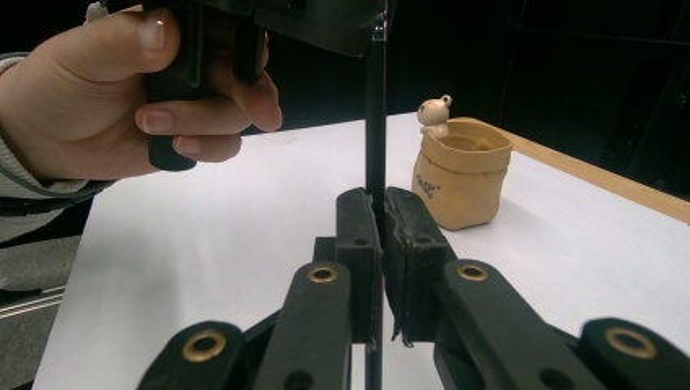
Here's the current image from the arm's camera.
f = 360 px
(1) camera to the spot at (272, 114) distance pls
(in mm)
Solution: 152
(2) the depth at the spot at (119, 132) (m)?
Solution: 0.185
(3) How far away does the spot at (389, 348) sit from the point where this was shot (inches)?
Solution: 8.2
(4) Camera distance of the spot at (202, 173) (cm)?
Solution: 40.7
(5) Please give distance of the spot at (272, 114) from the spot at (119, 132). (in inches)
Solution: 3.7
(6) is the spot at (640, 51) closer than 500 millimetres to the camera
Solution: Nope
